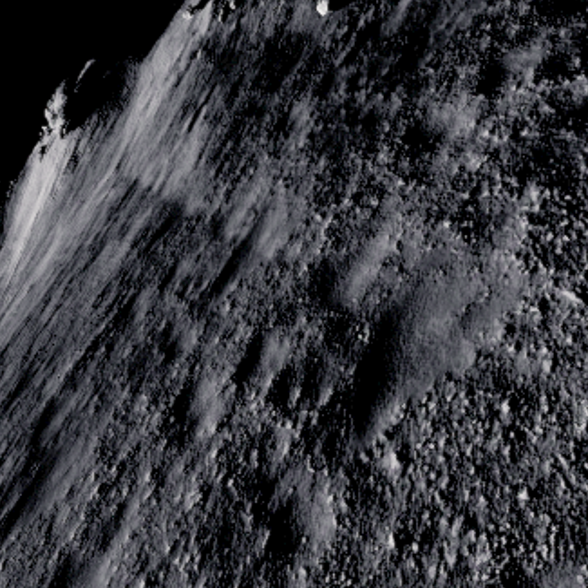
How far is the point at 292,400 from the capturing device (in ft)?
16.9

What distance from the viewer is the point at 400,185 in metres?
6.36

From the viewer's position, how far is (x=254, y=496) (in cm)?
465

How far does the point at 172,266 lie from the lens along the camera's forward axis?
10150mm

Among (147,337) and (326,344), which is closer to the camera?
(326,344)

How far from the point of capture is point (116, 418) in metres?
7.73

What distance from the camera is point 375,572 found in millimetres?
3313

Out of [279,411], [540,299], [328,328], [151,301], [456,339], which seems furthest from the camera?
[151,301]

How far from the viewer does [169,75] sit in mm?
20262

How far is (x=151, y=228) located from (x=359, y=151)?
237 inches

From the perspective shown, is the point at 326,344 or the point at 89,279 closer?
the point at 326,344

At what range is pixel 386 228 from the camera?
597 cm

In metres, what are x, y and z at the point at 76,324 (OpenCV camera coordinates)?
(-4.04, 0.65, 11.81)

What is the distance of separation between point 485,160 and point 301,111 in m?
5.36

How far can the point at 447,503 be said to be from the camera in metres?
3.26

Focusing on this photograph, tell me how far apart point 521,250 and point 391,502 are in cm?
212

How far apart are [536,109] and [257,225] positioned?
4.32 metres

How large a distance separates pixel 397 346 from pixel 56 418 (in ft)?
21.6

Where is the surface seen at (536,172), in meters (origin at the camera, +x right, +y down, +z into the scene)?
(2.05, -1.02, 4.75)

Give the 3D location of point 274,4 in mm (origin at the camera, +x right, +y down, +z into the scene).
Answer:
(-345, -6957, 15128)

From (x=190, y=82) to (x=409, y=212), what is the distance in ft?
43.2

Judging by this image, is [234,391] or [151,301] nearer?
[234,391]

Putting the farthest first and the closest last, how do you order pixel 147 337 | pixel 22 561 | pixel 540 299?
pixel 147 337
pixel 22 561
pixel 540 299
